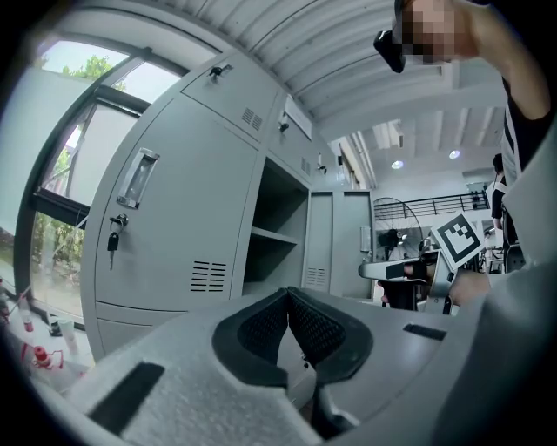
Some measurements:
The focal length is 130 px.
[INFO] sensor-to-pixel [194, 189] distance: 9 inches
[INFO] depth at pixel [360, 185]: 207 inches
[INFO] real distance pixel [194, 189] to pixel [345, 110]: 78 inches
[INFO] direct distance pixel [186, 312]–pixel [368, 261]: 21 inches
[INFO] camera range to pixel [202, 173]: 9 inches
[INFO] pixel [368, 261] distance to camera: 16 inches
